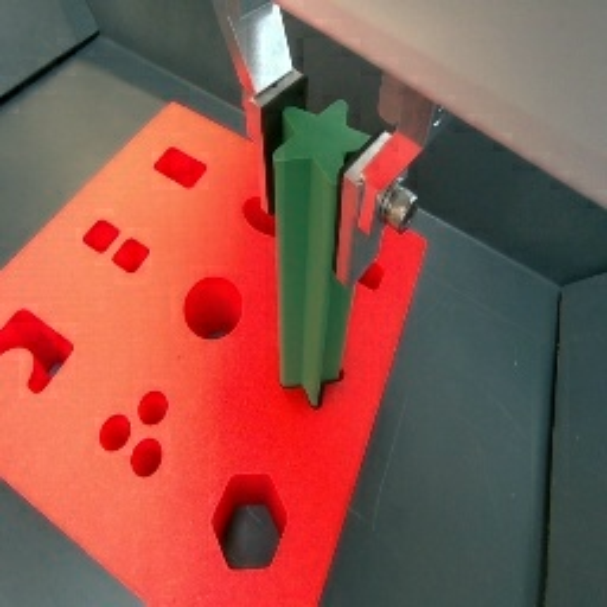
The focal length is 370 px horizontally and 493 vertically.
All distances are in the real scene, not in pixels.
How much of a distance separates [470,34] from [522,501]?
26.6cm

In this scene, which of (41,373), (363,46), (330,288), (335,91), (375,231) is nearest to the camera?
(363,46)

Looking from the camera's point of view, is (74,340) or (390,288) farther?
(390,288)

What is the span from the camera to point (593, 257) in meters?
0.311

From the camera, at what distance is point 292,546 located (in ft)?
0.591

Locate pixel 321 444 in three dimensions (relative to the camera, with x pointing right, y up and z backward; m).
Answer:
(0.013, -0.058, -0.201)

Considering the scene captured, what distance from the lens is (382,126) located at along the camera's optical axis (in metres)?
0.329

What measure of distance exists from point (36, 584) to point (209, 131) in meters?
0.253

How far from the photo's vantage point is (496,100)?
69 millimetres

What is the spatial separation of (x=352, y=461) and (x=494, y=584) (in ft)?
0.399

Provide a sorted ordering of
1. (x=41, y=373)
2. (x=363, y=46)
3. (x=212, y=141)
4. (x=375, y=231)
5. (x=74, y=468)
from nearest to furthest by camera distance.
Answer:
(x=363, y=46)
(x=375, y=231)
(x=74, y=468)
(x=41, y=373)
(x=212, y=141)

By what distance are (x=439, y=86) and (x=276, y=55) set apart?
70mm

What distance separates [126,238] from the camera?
9.83 inches

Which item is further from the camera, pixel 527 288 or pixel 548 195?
pixel 527 288

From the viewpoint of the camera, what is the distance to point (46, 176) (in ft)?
1.091

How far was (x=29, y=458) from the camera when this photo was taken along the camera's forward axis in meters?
0.187

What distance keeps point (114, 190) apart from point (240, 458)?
174 millimetres

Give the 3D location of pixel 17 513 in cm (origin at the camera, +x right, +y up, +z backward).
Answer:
(-16.5, -9.4, -21.7)

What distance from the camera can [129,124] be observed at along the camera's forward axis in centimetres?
37.6

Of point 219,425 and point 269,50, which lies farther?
point 219,425

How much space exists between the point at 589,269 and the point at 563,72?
0.333 metres

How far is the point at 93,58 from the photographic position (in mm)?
418

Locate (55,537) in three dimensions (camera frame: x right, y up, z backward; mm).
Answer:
(-141, -103, -214)
